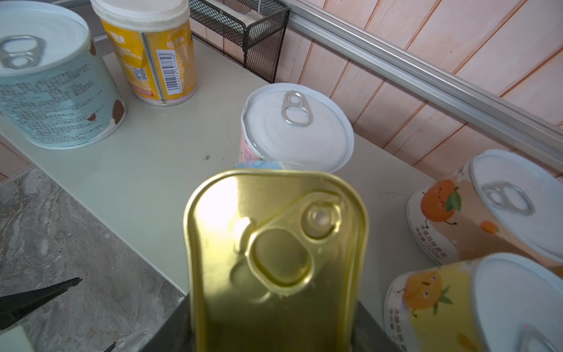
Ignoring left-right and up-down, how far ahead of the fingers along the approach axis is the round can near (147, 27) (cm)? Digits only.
10.8
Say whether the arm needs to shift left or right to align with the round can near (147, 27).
left
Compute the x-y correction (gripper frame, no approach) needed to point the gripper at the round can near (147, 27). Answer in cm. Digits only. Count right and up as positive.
-8.3, 11.1
